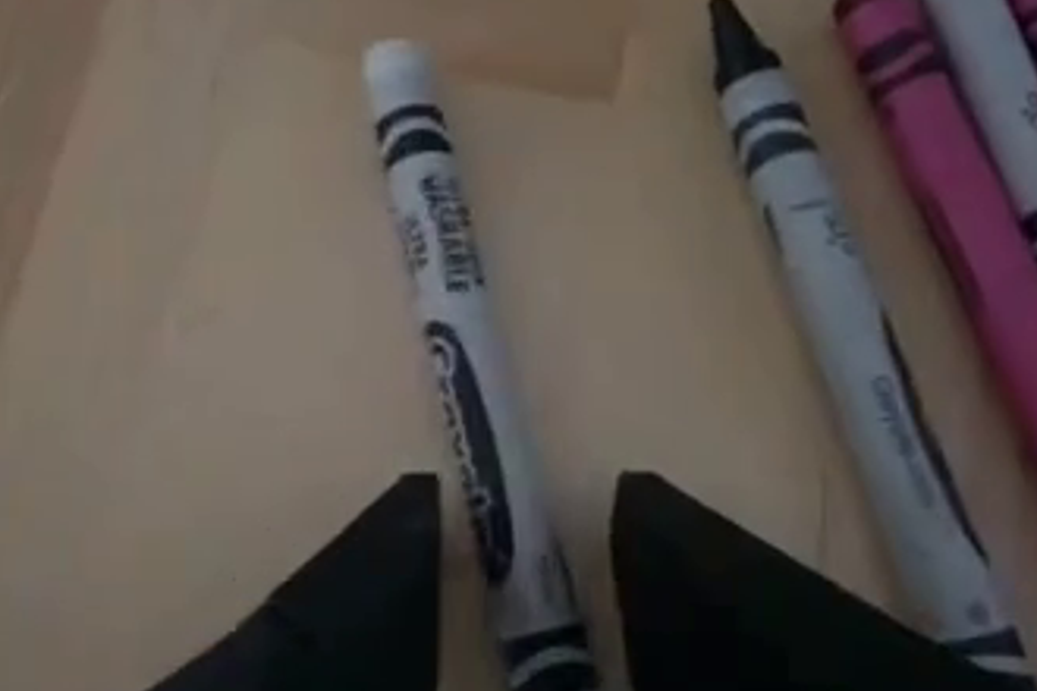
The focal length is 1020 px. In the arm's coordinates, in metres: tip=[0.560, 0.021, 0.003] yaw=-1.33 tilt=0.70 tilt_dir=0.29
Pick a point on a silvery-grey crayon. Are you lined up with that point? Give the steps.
Silvery-grey crayon: at (538, 614)
Spot straight below the gripper: (538, 528)
Error right in the image ≈ 0.000 m
Error up in the image ≈ -0.010 m
Image right, in the arm's axes = (cos(yaw), sin(yaw)) = (cos(-1.33), sin(-1.33)) = (0.238, -0.971)
Image up, in the arm's axes = (-sin(yaw), cos(yaw)) = (0.971, 0.238)
Move = error right × image right + error up × image up = 0.000 × (0.238, -0.971) + (-0.010) × (0.971, 0.238) = (-0.010, -0.002) m
Goal = tip + move = (0.560, 0.021) + (-0.010, -0.002) = (0.550, 0.019) m
Length of the move = √((-0.010)² + (-0.002)²) = 0.010 m
Lined up (within 0.02 m)? 0.010 < 0.02, so yes
